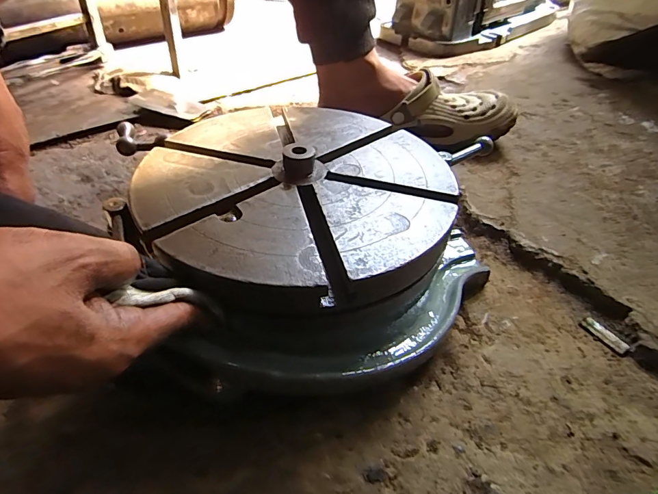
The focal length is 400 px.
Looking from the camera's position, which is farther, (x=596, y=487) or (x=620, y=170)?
(x=620, y=170)

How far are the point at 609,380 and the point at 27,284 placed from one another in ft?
1.265

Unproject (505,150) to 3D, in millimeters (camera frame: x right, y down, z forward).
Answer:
(245, -134, 554)

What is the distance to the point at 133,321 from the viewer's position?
0.613 ft

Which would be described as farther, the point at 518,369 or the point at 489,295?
the point at 489,295

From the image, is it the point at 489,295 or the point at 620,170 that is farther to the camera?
the point at 620,170

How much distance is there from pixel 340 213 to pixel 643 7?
36.33 inches

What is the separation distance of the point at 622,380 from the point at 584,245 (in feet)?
0.479

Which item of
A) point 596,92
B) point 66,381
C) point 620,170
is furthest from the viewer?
point 596,92

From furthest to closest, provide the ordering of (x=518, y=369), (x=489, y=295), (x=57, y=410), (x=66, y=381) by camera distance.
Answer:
(x=489, y=295) > (x=518, y=369) > (x=57, y=410) > (x=66, y=381)

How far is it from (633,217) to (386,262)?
375mm

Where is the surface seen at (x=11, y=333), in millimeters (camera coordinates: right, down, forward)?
(-113, 31, 141)

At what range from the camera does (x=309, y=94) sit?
767mm

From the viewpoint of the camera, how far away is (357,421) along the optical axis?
0.935ft

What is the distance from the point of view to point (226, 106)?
68.0 centimetres

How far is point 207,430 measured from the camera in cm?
26.9

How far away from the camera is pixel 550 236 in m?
0.418

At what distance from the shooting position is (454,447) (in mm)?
273

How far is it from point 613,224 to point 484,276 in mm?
178

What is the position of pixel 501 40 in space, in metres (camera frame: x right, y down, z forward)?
(0.448, -0.535, 1.033)

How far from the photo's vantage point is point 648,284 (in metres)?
0.372

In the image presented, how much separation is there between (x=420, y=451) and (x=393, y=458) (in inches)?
0.78

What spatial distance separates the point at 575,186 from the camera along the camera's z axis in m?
0.494
